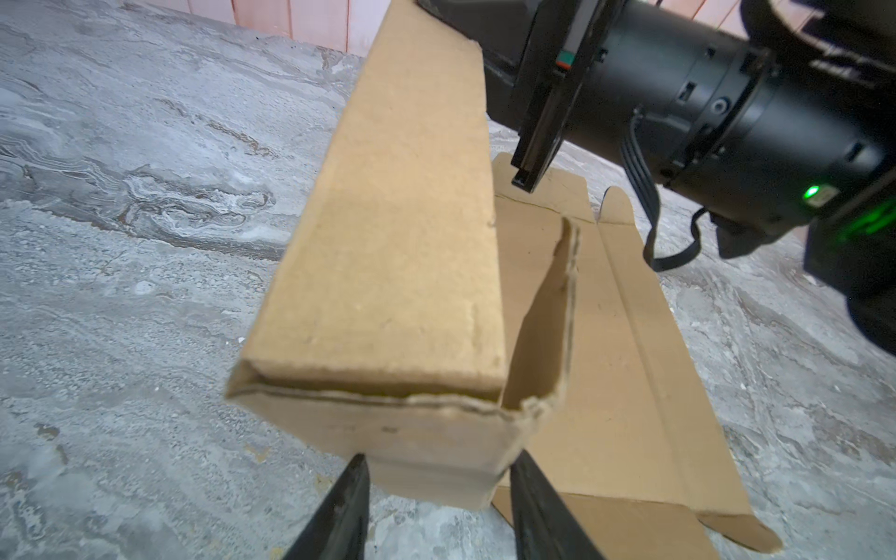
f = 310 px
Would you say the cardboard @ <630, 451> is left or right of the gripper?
From what I can see, right.
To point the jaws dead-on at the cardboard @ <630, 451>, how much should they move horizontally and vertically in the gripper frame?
Move the gripper 142 mm to the right and 115 mm down.
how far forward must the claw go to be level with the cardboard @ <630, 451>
I'd say 92 mm.
